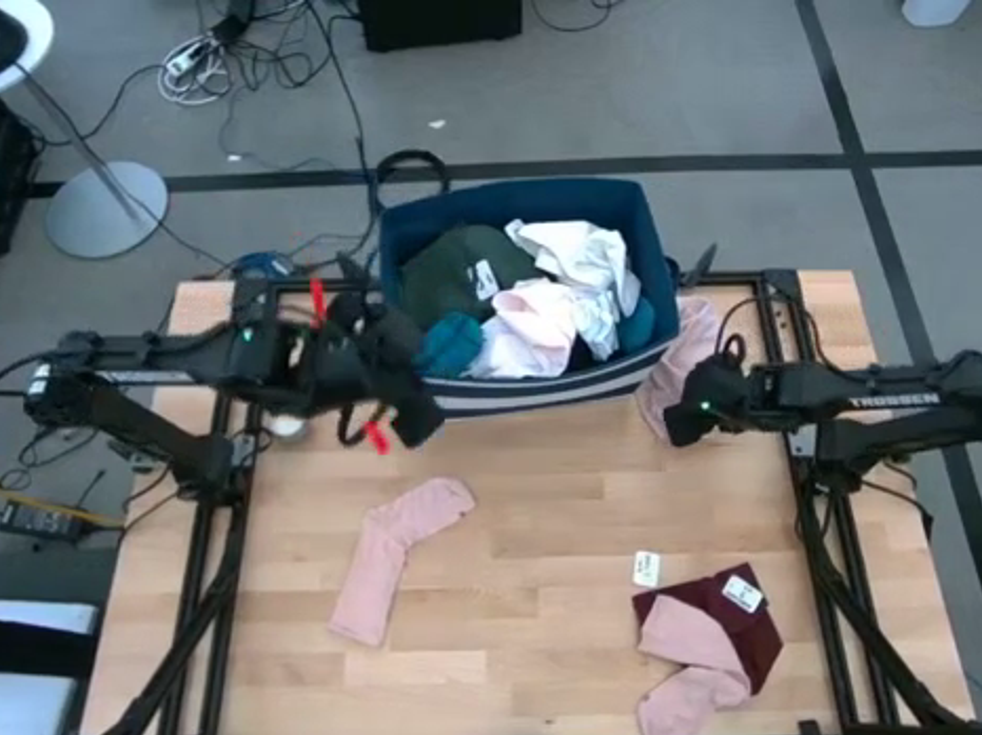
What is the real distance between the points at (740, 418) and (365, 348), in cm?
53.8
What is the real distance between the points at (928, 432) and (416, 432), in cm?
61.2
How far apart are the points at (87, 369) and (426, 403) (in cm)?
32.0
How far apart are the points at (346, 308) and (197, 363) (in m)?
0.185
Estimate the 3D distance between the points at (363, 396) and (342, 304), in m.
0.171
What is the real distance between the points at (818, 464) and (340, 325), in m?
0.662
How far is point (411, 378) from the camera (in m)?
0.749
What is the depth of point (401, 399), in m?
0.740
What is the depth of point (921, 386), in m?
0.734
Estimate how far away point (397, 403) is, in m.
0.740
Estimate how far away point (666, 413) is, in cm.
97.6
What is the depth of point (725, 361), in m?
0.967
